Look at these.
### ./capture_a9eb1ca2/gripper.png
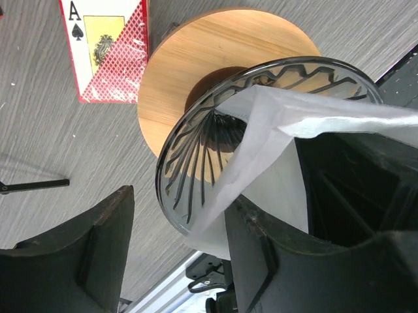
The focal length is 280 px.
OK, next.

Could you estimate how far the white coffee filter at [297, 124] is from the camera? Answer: About 0.094 metres from the camera.
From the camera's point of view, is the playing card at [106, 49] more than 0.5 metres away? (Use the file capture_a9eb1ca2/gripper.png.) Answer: No
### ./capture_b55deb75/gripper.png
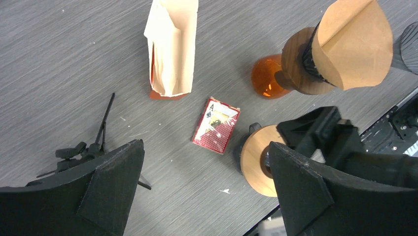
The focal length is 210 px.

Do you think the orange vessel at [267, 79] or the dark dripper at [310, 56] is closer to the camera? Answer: Going with the dark dripper.
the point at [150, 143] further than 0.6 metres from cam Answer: No
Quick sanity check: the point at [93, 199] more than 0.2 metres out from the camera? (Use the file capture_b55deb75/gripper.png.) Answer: No
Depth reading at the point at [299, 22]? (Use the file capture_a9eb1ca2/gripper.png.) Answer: Approximately 0.246 metres.
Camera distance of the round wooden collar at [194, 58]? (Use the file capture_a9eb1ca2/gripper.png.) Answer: I'd estimate 0.161 metres.
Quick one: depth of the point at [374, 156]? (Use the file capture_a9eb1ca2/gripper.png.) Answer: Roughly 0.099 metres.
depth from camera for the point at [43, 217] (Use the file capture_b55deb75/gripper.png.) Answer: Its depth is about 0.060 metres.
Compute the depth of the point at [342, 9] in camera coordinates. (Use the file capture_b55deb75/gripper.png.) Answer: The depth is 0.235 metres.
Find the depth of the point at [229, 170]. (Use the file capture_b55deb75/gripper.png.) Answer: The point at [229, 170] sits about 0.434 metres away.
